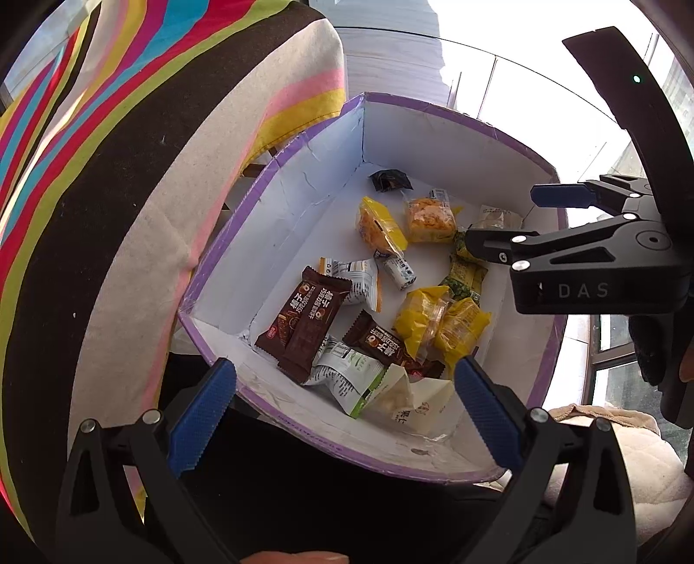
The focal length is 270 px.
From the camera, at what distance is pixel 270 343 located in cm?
24.8

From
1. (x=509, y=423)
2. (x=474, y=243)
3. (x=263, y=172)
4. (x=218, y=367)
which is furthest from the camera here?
(x=263, y=172)

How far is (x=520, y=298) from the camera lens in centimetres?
8.5

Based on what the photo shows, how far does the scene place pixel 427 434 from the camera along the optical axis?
0.21 meters

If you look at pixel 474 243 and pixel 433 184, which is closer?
pixel 474 243

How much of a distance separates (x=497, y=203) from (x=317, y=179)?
0.22 meters

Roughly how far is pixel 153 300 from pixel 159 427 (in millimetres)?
76

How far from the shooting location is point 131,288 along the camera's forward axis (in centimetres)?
8.9

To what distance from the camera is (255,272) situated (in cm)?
23.4

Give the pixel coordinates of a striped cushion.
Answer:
(130, 152)

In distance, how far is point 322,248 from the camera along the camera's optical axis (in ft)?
0.95

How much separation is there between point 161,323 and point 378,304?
0.616ft

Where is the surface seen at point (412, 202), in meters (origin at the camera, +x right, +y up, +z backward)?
(0.073, 0.090, -0.279)

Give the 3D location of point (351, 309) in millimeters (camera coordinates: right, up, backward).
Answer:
(5, -24, -259)

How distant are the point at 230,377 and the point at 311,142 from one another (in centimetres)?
21.4

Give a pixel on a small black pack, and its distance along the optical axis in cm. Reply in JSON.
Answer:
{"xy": [391, 180], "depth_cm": 30.6}

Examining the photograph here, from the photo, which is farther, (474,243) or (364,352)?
(364,352)

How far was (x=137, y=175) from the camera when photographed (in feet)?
0.26

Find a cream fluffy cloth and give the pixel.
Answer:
(656, 470)

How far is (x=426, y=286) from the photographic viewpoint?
0.27 metres
